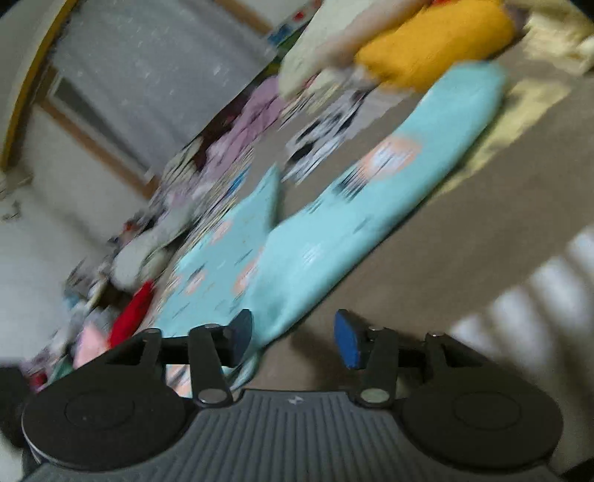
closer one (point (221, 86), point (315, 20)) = Point (315, 20)
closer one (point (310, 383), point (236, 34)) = Point (310, 383)
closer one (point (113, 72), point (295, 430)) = Point (295, 430)
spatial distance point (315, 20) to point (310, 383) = 1069 mm
